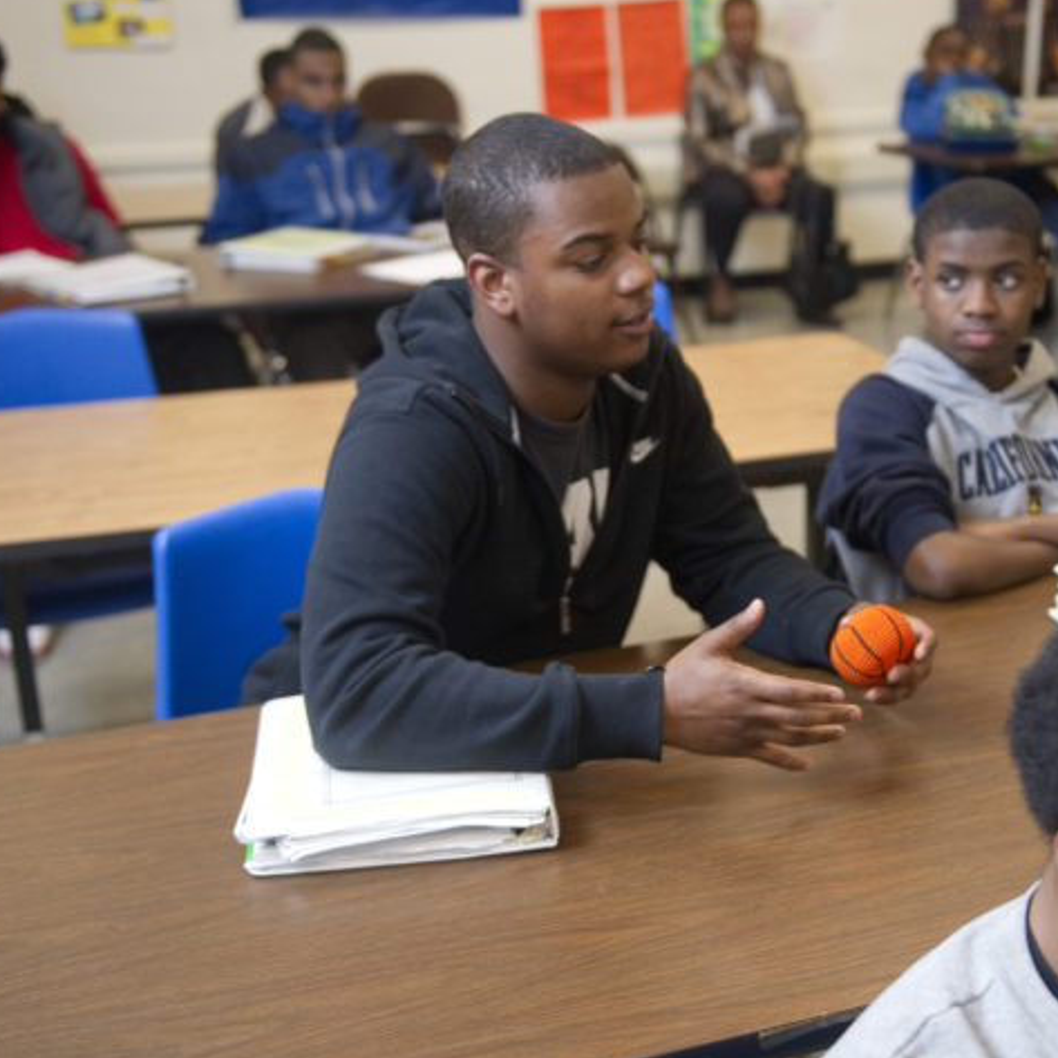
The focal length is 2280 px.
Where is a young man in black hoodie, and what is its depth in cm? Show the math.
Location: (546, 511)
Endpoints: (493, 121), (580, 759)
Size in the image = √((580 - 493)² + (759 - 121)²) = 644 px
True size ≈ 59.8 cm
Depth = focal length × true size / size in the image = 2280 × 59.8 / 644 = 211.7 cm
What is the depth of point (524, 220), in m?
2.117
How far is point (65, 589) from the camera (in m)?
2.814
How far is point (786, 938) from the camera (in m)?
1.844
